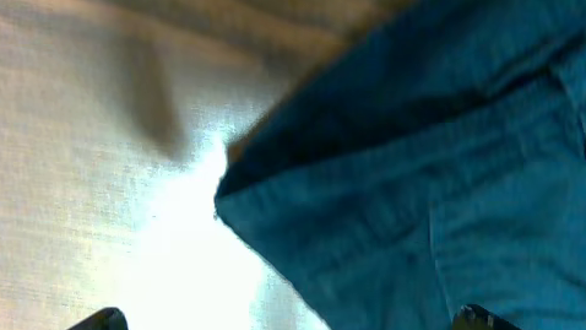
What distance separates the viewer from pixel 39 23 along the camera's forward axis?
0.119m

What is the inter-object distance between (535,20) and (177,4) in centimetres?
11.0

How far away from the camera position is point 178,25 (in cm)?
12.1

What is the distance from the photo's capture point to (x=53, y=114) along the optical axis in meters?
0.128

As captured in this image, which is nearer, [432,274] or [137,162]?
[137,162]

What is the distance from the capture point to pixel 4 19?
118 millimetres

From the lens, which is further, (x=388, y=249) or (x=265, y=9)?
(x=388, y=249)

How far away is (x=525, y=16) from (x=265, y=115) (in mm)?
87

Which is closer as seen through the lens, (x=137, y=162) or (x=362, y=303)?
(x=137, y=162)

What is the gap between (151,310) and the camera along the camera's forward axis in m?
0.157

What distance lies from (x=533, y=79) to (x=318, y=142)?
0.242 feet

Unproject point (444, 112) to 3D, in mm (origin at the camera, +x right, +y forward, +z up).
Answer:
(51, 134, 17)

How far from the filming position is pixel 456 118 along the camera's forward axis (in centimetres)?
13.5

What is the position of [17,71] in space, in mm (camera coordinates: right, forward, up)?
(-85, 123, 29)

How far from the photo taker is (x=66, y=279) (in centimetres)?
14.9

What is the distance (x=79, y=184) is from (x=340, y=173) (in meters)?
0.091

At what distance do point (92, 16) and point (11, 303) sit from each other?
11.6cm

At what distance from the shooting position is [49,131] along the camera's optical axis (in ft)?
0.426

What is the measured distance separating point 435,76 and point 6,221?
6.17 inches

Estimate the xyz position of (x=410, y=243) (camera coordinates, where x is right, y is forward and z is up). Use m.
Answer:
(0.045, 0.151, -0.030)

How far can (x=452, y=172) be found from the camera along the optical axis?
0.142 m
